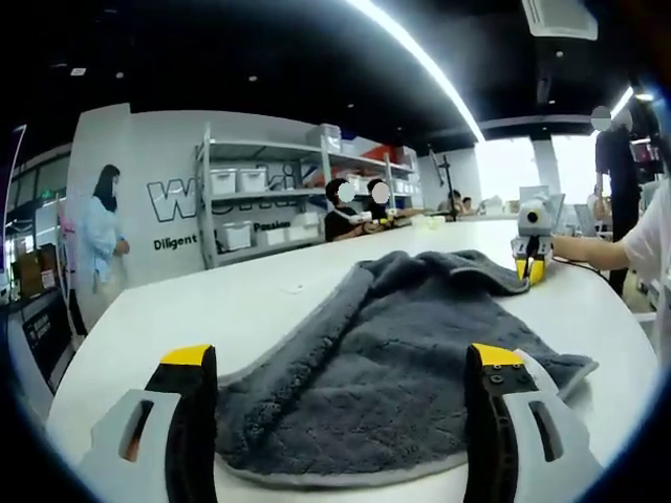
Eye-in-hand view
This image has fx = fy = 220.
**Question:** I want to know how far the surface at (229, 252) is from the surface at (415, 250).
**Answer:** ~1903 millimeters.

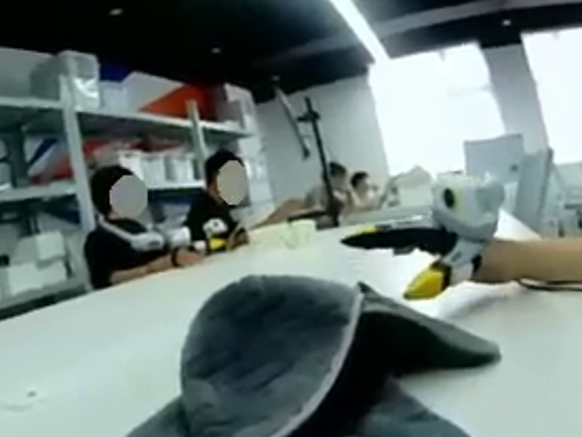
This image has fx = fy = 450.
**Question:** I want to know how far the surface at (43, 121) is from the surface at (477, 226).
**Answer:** ~3013 millimeters.

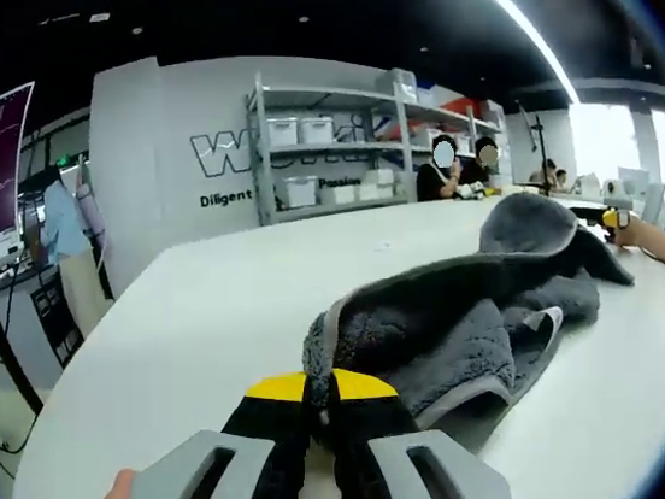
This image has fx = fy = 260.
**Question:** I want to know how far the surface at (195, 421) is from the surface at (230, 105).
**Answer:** ~2809 millimeters.

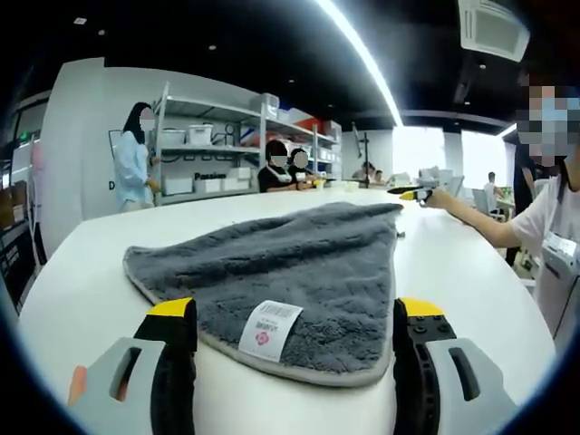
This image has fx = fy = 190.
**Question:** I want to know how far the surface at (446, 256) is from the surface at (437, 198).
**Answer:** ~377 millimeters.

